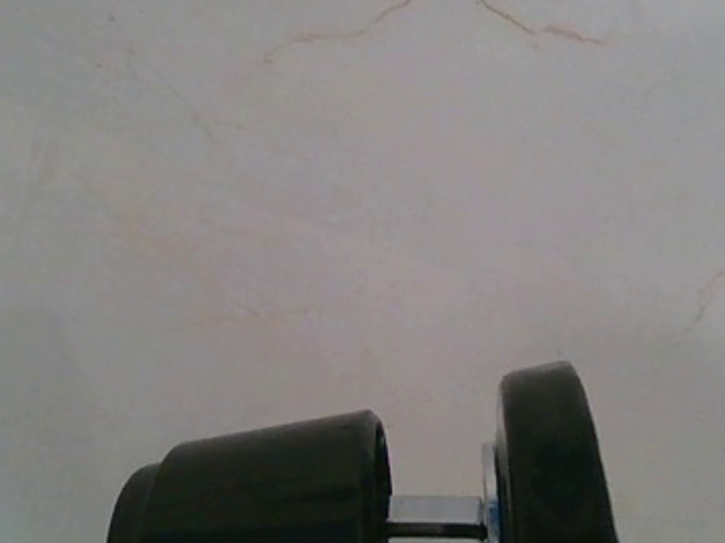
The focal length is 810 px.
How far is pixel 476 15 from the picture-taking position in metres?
0.24

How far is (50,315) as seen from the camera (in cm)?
17.8

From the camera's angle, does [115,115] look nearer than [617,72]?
Yes

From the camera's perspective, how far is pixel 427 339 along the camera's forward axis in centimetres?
23.3

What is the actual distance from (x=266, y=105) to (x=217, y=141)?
0.02 meters

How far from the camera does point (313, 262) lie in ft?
0.70

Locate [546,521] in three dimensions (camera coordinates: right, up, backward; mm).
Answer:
(15, -20, -63)

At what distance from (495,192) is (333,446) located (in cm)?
17.7

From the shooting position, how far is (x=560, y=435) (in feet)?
0.22

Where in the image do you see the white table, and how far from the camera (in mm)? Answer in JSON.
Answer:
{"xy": [311, 117], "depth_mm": 213}

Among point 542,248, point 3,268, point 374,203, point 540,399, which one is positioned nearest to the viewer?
point 540,399

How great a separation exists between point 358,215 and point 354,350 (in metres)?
0.04

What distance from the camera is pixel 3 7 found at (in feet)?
0.57

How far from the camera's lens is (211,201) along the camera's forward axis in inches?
7.81

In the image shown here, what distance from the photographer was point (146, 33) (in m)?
0.19

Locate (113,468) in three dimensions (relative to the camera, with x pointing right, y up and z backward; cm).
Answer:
(-5.8, -4.6, -18.4)
